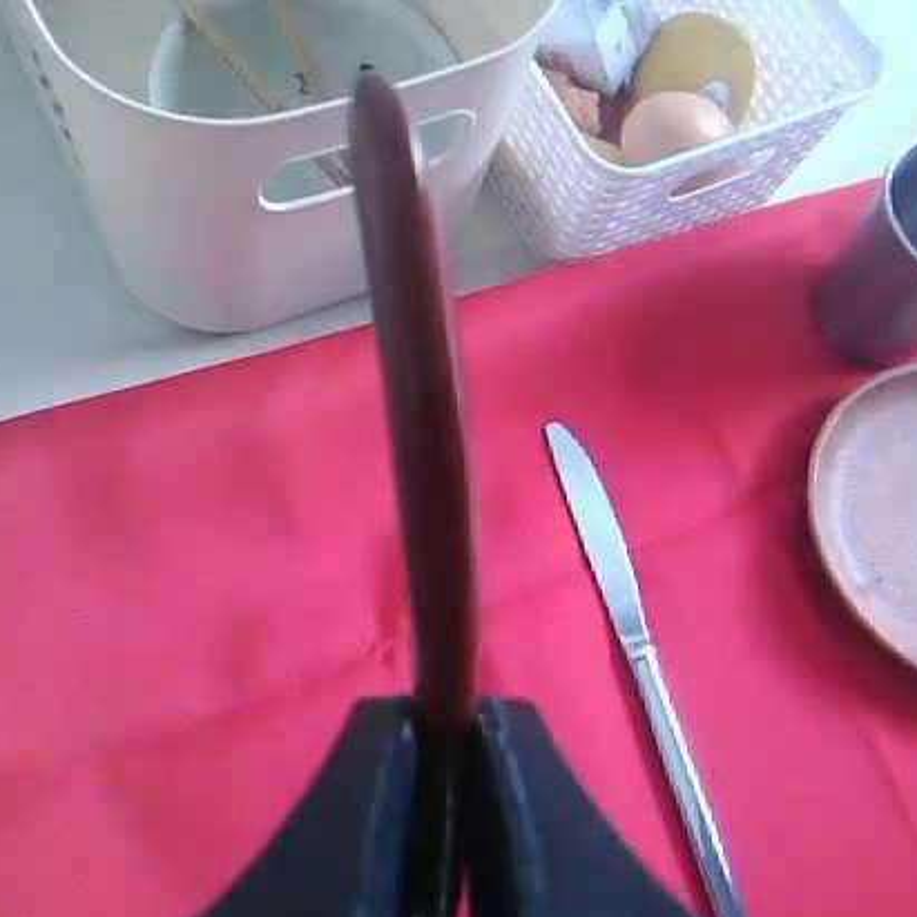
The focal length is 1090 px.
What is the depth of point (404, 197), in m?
0.085
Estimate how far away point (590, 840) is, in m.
0.087
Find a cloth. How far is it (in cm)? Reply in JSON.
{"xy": [105, 614], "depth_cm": 39.4}
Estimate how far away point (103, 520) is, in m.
0.404
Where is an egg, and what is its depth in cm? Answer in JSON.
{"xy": [665, 123], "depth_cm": 45.6}
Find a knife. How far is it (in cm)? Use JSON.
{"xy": [587, 500], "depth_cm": 45.2}
